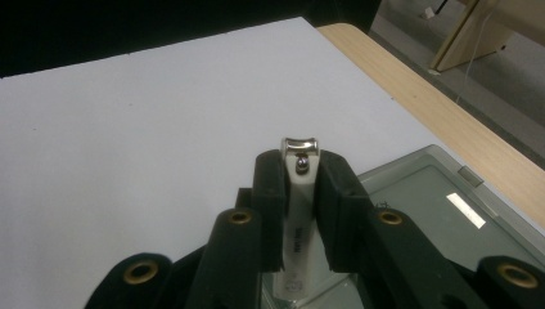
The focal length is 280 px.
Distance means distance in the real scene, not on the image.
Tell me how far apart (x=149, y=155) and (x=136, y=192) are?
0.038 metres

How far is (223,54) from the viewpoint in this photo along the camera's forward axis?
0.345 m

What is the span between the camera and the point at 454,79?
4.809ft

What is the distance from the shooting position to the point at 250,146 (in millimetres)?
262

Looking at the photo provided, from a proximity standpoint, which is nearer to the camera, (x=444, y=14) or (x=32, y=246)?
(x=32, y=246)

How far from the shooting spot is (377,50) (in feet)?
1.367

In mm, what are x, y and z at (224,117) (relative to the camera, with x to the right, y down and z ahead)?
(-48, -37, 282)

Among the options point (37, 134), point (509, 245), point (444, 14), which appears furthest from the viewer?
point (444, 14)

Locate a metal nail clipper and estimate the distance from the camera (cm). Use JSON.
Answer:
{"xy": [298, 193], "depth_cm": 8.8}

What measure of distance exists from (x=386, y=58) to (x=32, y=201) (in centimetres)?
43.6

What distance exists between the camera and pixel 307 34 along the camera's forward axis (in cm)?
39.1

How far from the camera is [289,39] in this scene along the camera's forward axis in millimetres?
378

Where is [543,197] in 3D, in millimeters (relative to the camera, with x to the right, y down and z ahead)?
(265, 42, 272)

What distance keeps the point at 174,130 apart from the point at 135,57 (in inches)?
5.18

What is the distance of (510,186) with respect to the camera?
0.278 m

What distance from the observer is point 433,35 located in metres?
1.729

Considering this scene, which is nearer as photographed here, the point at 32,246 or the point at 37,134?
the point at 32,246

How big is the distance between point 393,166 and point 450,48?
4.865 feet
